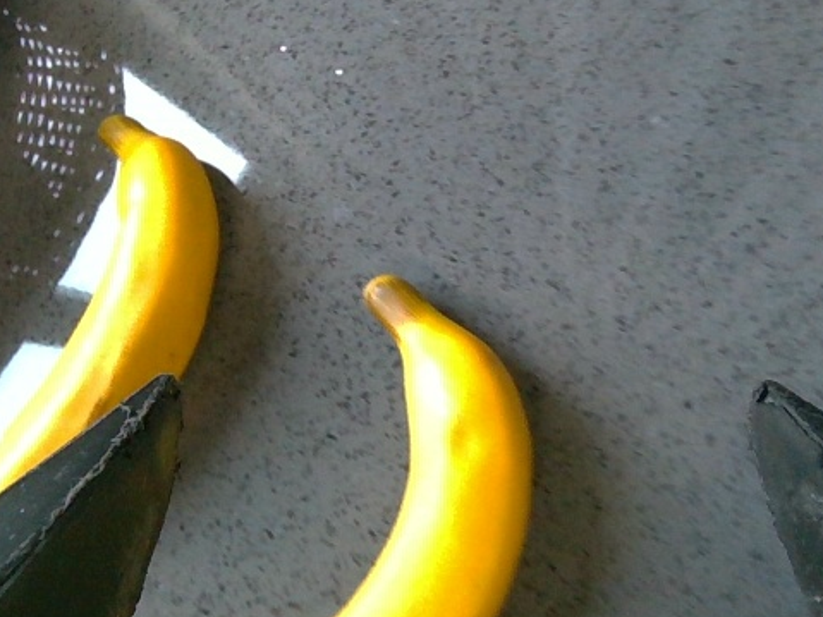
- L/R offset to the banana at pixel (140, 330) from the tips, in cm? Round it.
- 10 centimetres to the left
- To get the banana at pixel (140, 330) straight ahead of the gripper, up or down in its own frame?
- down
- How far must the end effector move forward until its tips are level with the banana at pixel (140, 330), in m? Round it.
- 0.12 metres
